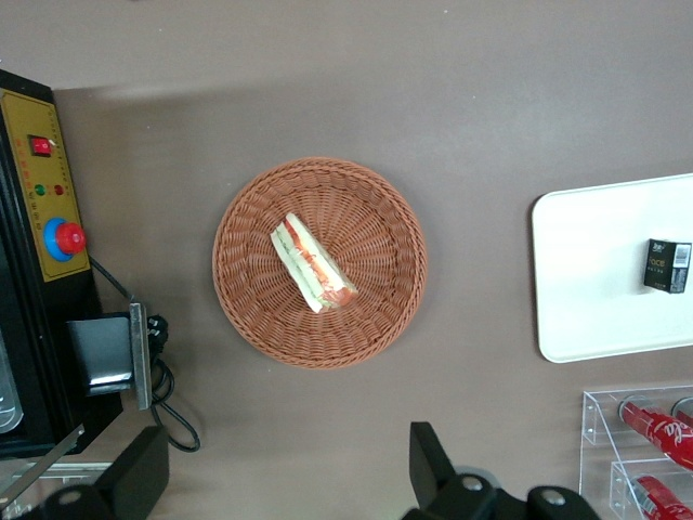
Q1. Give me the direct distance from the round reddish-brown wicker basket at <244, 304> to the surface at <598, 131>. Answer in centimeters. Reply in plain English.
A1. roughly 56.7 centimeters

Q2. Point to a red stop button.
A2. <70, 238>

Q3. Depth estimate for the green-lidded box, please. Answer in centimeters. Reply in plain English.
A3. I don't see any green-lidded box in this image.

Q4. Check whether the camera can see a cream tray. Reply YES or NO.
A4. YES.

Q5. Does this frame include the small black box? Reply YES or NO.
A5. YES.

